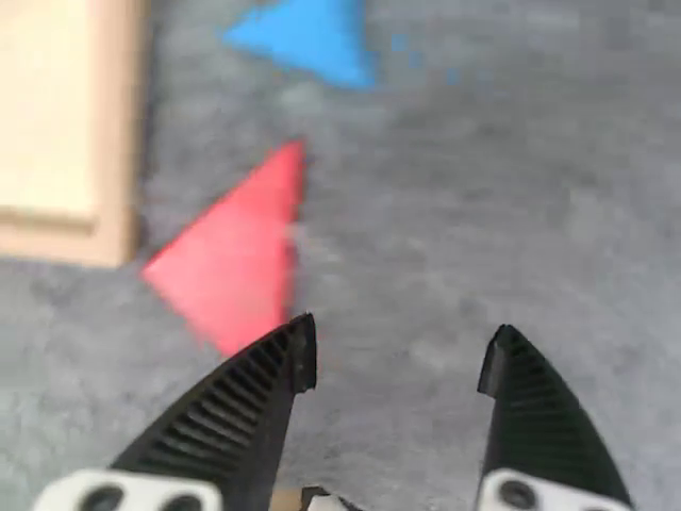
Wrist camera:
Q1. Of the spot at <537, 355> and the red triangle near <230, 272>, which sits deeper in the scene?
A1. The red triangle near <230, 272>

Q2. Of the spot at <103, 465> and the spot at <188, 307>, which sits deeper in the scene?
A2. The spot at <103, 465>

Q3. Of the spot at <194, 362> and the spot at <155, 99>, which sits deeper in the scene?
A3. The spot at <194, 362>

Q4. Determine whether the spot at <359, 250> is located at a distance greater than 5 inches from the camera. Return a boolean.
A4. True

Q5. How far does the camera sit from the spot at <457, 47>? A rough figure will do.
A5. 6 inches

Q6. Tell me the distance between the spot at <457, 47> and the red triangle near <230, 272>. A rough figure will do.
A6. 4 inches

